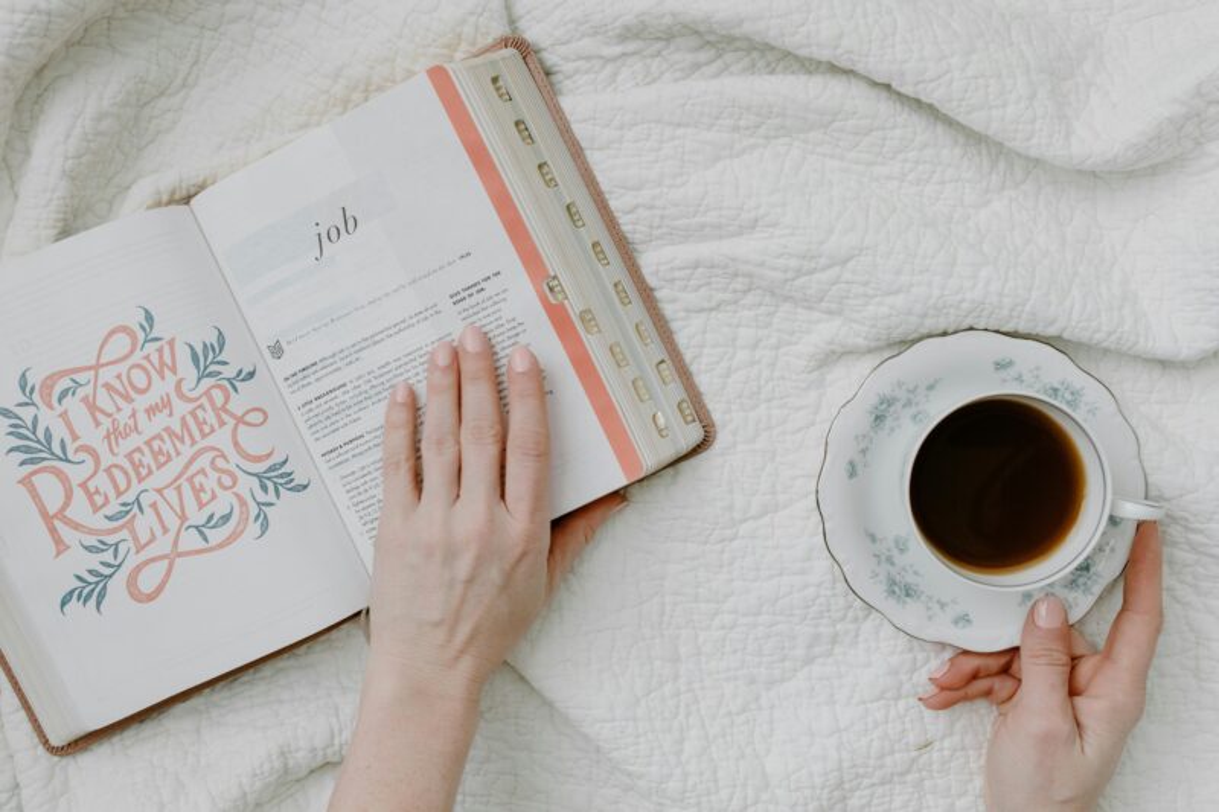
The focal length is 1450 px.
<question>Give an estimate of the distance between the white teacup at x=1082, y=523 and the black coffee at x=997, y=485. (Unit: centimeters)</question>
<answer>4.2</answer>
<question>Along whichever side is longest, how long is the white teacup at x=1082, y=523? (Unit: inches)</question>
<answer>4.4</answer>
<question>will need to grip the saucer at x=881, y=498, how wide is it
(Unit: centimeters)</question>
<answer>14.6</answer>
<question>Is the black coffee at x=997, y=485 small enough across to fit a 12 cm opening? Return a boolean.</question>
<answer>true</answer>
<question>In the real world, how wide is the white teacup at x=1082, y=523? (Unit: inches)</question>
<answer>3.1</answer>
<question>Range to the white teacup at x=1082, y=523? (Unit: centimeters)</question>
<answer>63.6</answer>
